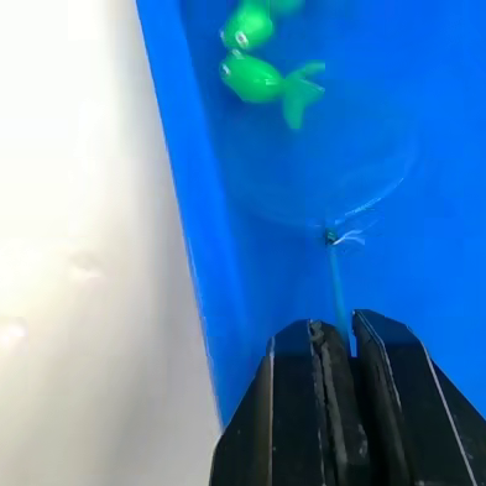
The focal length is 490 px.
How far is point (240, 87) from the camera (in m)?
0.158
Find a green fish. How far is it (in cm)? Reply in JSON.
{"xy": [254, 79], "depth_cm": 15.6}
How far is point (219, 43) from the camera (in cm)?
16.9
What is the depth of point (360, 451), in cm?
6.1
